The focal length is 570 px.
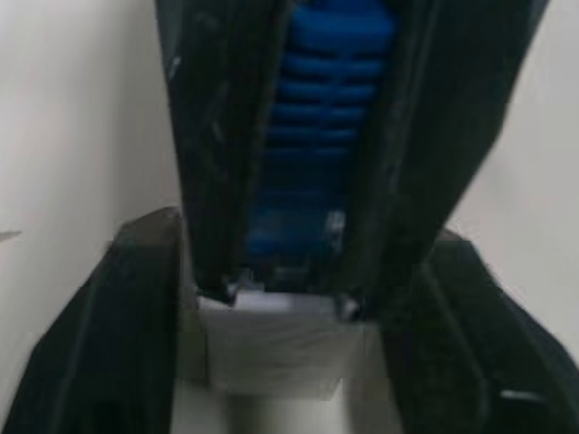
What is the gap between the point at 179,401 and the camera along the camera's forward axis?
0.09 m

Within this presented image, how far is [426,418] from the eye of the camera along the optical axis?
7.4 cm

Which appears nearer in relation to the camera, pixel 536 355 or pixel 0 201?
pixel 536 355

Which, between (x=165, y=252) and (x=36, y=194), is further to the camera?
(x=36, y=194)

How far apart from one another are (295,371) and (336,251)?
0.094 ft

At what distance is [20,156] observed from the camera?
0.12 metres

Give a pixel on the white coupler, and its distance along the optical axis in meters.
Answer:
(278,340), 0.076 meters

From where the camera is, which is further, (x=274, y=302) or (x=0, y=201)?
(x=0, y=201)

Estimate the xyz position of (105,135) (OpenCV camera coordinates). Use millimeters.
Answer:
(-41, -18, 121)

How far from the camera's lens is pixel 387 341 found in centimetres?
8.8

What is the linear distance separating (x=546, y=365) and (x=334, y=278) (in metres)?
0.03

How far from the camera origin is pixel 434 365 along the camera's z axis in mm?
72

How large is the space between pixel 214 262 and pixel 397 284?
21mm

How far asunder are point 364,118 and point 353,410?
0.177 feet

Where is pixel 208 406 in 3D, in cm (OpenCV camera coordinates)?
(-1.3, 3.0, 9.2)

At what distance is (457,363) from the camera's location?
2.68 inches

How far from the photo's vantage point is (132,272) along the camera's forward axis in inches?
2.88

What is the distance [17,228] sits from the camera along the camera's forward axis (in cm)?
10.7
